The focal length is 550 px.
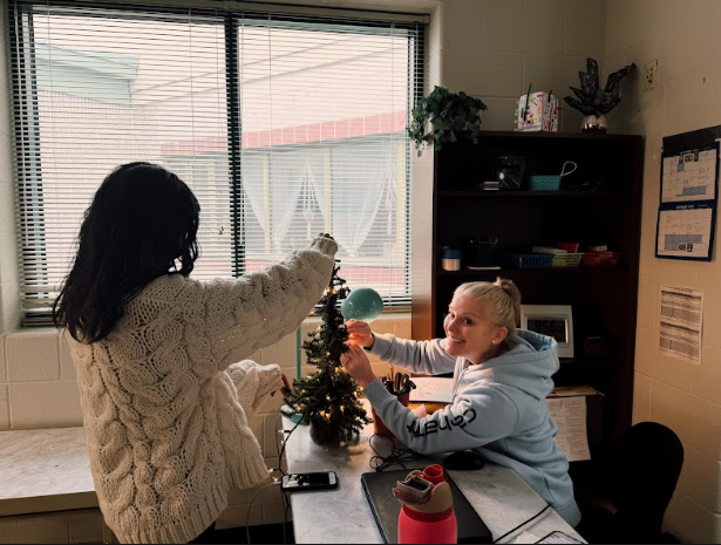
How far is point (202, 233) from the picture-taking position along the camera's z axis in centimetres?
256

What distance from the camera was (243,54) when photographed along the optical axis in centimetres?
255

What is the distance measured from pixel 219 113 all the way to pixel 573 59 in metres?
1.69

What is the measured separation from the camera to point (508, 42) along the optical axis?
256 cm

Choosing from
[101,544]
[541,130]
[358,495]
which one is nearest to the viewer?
[358,495]

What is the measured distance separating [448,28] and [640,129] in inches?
38.1

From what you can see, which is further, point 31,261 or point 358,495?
point 31,261

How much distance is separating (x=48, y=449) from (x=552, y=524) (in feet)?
6.19

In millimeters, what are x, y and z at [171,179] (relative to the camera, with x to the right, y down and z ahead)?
(-459, -225, 1341)

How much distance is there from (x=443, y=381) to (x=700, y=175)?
1.26 m

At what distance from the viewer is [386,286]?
277 centimetres

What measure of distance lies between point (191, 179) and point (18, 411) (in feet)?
4.06

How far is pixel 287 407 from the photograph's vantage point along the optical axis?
6.61 feet

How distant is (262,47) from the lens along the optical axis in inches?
101

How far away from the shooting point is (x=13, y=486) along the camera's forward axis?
189 centimetres

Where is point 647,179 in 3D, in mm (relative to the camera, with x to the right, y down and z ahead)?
(1250, -403, 2400)

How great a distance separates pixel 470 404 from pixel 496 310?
303mm

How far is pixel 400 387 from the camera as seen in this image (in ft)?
5.82

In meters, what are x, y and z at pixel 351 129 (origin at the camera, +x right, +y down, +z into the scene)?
(-0.05, -0.69, 2.66)

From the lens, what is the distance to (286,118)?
260 centimetres

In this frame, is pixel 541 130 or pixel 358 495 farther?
pixel 541 130

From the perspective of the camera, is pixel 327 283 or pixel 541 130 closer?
pixel 327 283

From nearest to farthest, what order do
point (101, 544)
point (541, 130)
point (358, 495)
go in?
point (358, 495) < point (101, 544) < point (541, 130)
